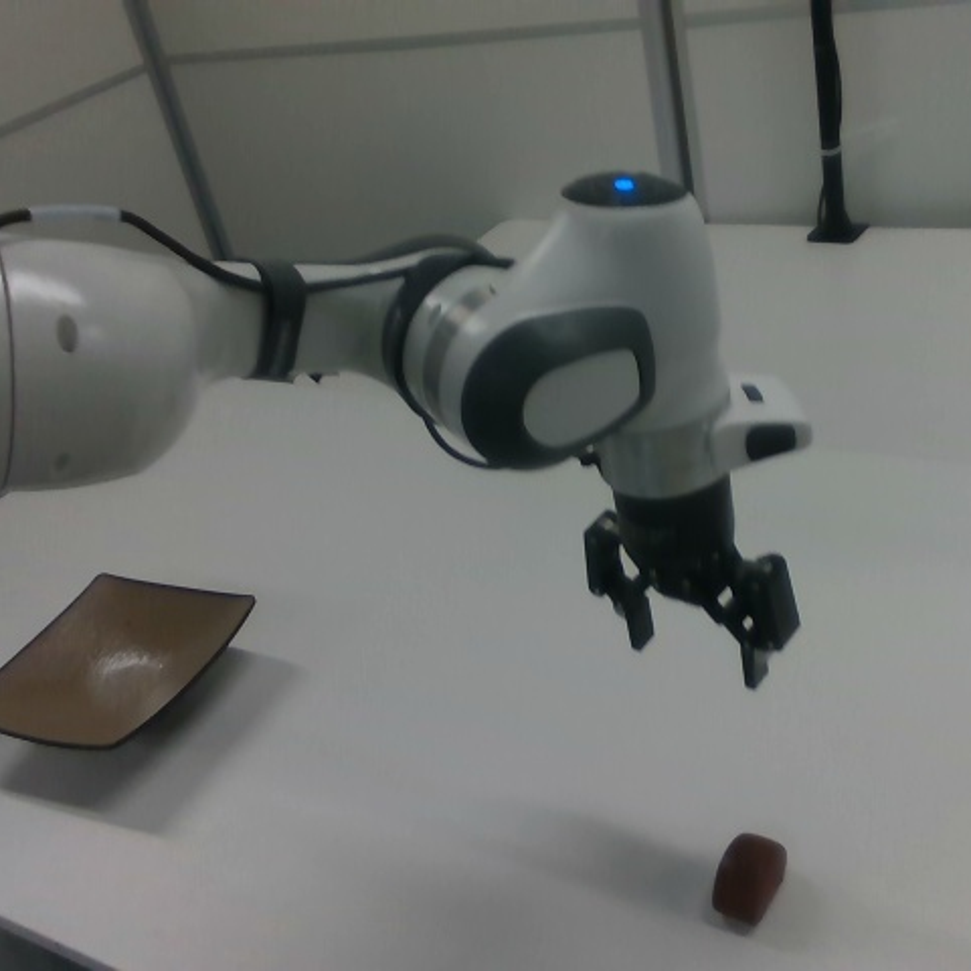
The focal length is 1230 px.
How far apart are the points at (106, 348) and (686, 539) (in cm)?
37.0
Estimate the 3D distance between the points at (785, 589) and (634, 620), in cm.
12.6
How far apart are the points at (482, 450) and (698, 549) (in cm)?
17.7
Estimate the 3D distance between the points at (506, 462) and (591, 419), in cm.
5.1
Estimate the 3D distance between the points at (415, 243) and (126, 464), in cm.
25.2
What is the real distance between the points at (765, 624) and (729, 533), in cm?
6.2
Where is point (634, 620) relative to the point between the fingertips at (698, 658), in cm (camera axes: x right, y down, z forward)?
-4.5, -2.6, 0.4
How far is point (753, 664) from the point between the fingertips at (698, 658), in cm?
5.3
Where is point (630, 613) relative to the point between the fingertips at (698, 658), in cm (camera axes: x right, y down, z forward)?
-4.8, -3.1, -0.1
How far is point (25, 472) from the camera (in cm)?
50.8
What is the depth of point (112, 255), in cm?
53.2
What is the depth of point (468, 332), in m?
0.63
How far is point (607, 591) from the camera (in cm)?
86.1
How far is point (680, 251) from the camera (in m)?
0.65
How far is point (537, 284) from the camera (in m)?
0.64
